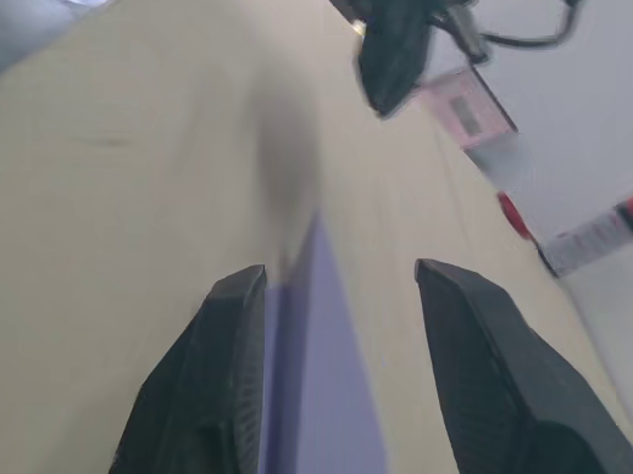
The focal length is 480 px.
> Tell me if point (503, 201) is farther away than point (207, 302). Return a boolean.
true
> Point (260, 335) and point (220, 401): which one is nearer to the camera?
point (220, 401)
> distance camera point (255, 282)
Report lengths in cm.
8.7 centimeters
> So how far away from us is point (448, 340) in this picture in cm?
8.3 centimeters
> Find the distance between point (215, 390) and the camera. Report lengths in cm.
6.4 centimeters
> Any idea how far point (255, 282) is from point (448, 340) in cm?
3.5 centimeters
